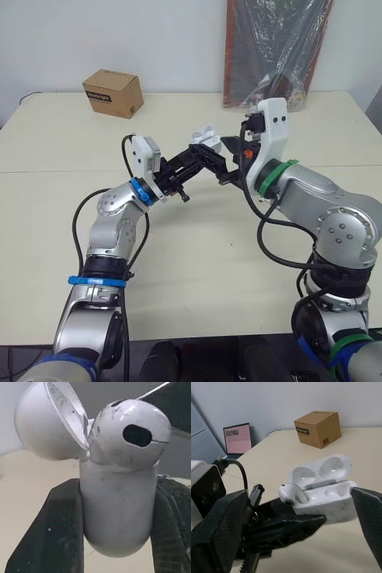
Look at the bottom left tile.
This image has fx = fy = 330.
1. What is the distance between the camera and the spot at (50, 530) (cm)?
About 7 cm.
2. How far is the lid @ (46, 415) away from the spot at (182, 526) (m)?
0.04 m or so.
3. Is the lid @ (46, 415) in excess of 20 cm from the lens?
No.
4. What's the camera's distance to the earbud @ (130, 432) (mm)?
Roughly 71 mm.
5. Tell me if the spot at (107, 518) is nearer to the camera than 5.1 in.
Yes.
